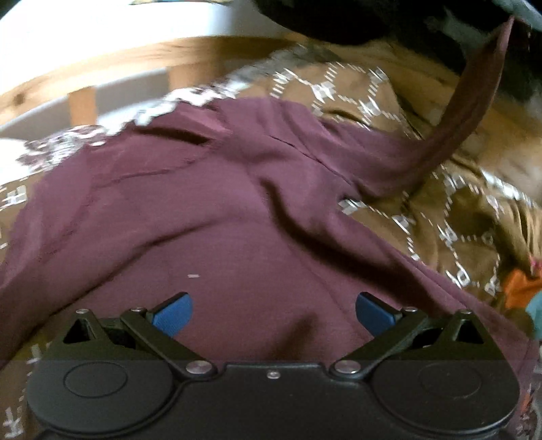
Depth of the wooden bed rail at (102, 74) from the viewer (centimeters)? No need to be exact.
28 centimeters.
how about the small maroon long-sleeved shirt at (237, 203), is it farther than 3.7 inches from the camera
Yep.
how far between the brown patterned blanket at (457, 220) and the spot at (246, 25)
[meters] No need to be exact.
0.58 meters.
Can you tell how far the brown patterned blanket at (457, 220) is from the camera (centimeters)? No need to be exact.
25 centimeters.
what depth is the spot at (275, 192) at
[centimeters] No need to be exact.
24 centimeters.
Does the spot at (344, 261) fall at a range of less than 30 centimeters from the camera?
Yep.
